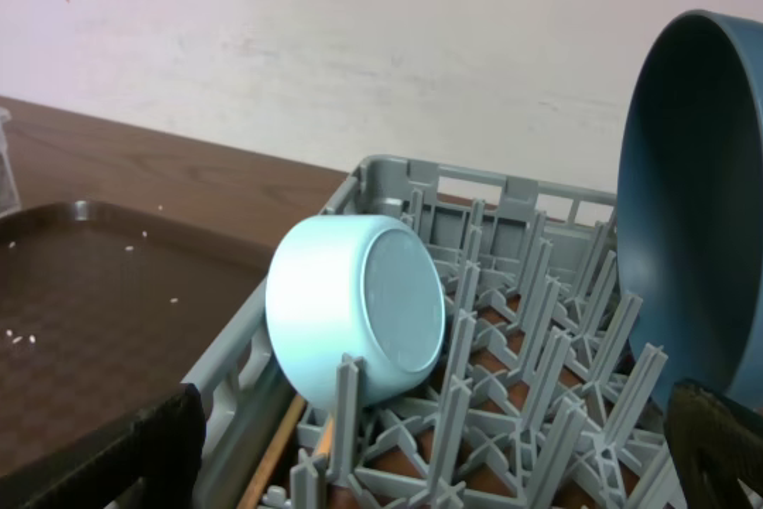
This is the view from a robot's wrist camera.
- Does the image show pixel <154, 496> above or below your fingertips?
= below
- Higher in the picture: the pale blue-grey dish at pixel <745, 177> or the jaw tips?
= the pale blue-grey dish at pixel <745, 177>
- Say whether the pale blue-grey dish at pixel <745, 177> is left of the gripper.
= no
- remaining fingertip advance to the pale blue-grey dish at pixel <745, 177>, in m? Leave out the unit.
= 0.176
